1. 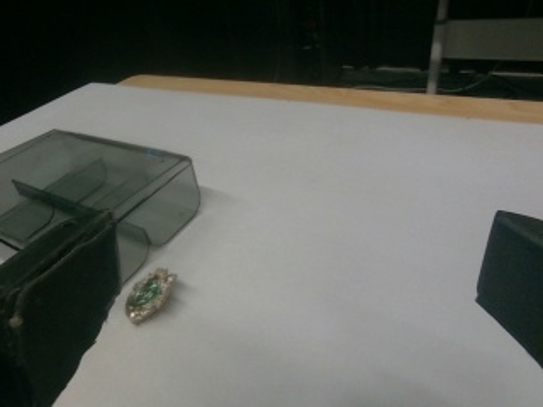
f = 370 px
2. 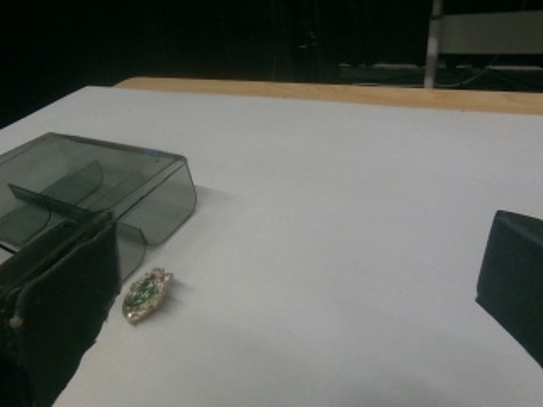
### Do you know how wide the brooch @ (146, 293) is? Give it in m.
0.035 m.

